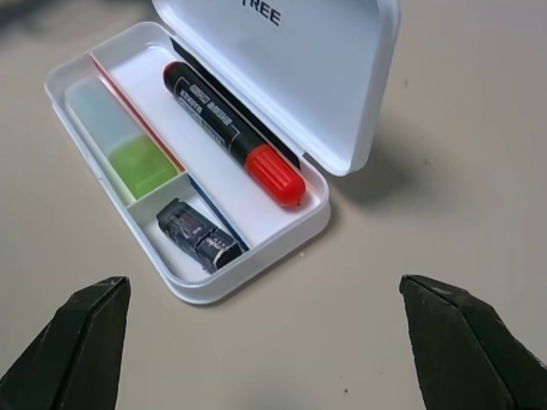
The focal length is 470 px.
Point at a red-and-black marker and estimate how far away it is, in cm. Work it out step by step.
Pixel: (214, 114)
Edge pixels: (222, 145), (246, 122)
Apparent span = √((246 - 222)² + (145 - 122)²) = 33 px
Physical span ≈ 1.7 cm
Depth = focal length · physical span / apparent span = 470 · 1.7 / 33 = 24.2 cm
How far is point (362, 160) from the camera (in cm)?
20.0
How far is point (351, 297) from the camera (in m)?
0.199
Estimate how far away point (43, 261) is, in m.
0.237
